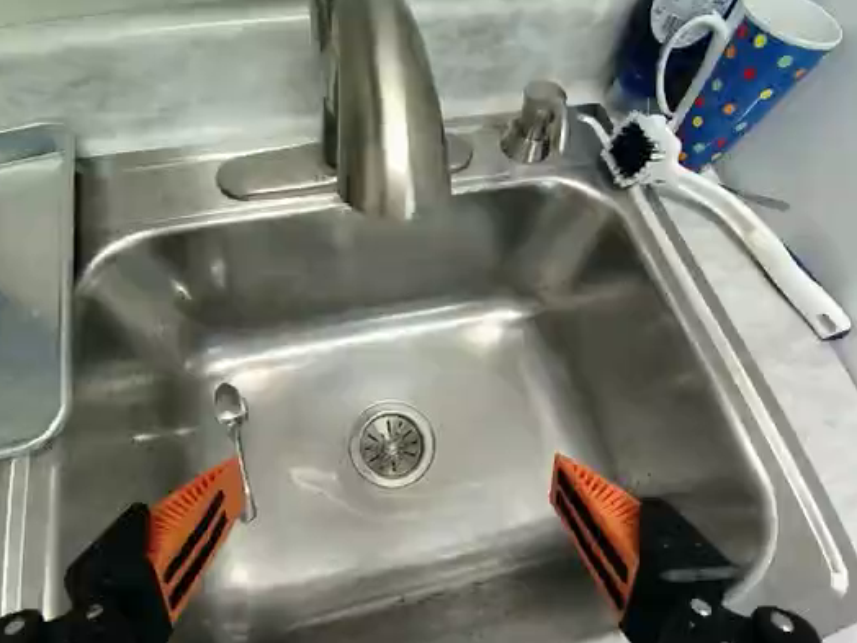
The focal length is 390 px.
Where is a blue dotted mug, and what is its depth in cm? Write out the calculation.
Pixel: (751, 74)
Endpoints: (692, 20), (772, 106)
Apparent span = sqrt((772 - 692)^2 + (106 - 20)^2) = 117 px
True span ≈ 10.8 cm
Depth = focal length * true span / apparent span = 390 * 10.8 / 117 = 36.0 cm
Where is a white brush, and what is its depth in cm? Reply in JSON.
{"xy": [746, 229], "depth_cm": 39.2}
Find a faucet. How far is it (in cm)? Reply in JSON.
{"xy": [390, 116], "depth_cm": 16.0}
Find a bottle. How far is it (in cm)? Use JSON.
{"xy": [681, 17], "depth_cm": 36.2}
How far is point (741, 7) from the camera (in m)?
0.313
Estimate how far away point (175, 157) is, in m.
0.400
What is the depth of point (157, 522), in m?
0.130
